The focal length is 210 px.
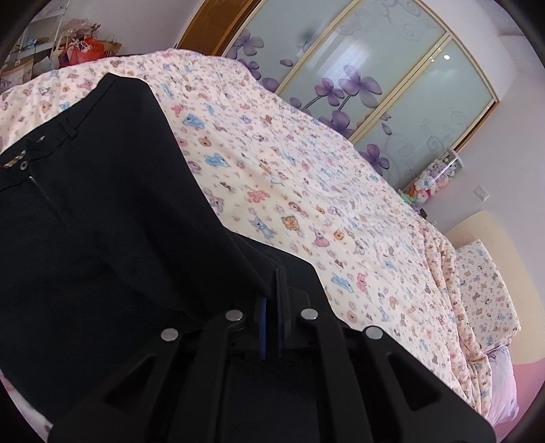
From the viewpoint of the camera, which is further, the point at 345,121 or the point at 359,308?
the point at 345,121

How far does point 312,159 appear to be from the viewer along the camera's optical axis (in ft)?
2.19

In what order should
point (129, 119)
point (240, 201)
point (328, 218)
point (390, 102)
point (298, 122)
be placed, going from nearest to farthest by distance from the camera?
point (129, 119), point (240, 201), point (328, 218), point (298, 122), point (390, 102)

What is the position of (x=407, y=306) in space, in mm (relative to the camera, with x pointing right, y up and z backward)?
(352, -215, -429)

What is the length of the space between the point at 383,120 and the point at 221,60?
1.57 meters

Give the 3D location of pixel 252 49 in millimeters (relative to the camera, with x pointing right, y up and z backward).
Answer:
(-186, 1654, -1492)

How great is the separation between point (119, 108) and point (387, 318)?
520 mm

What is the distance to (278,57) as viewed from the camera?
4.929 ft

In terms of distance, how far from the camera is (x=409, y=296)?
469mm

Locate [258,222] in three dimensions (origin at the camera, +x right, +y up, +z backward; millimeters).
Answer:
(-21, 1, -328)

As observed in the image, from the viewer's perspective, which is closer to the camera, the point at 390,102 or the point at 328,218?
the point at 328,218

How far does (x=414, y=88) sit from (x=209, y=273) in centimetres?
221.4

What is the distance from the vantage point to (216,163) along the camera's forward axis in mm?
354

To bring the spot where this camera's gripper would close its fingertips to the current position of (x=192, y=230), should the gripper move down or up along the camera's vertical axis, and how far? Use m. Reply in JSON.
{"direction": "up", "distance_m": 0.031}

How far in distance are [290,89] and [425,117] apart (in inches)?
53.35

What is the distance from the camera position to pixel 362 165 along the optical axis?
3.106 feet

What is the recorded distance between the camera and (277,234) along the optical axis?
1.099 feet

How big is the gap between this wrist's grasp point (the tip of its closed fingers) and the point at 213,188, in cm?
22.3

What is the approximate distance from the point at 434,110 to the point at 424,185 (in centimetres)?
78.1

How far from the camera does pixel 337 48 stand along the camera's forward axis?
1.31m

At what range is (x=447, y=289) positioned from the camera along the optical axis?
0.68 metres

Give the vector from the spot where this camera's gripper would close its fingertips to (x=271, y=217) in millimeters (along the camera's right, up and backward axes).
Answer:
(0, 44, -222)

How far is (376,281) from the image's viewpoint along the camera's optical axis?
41.1cm

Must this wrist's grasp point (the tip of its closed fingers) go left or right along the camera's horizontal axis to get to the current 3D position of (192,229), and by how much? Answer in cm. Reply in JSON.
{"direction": "left", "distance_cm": 4.2}

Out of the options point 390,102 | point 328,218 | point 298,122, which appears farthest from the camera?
point 390,102

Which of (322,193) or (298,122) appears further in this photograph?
(298,122)

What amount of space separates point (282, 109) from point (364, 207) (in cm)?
53.1
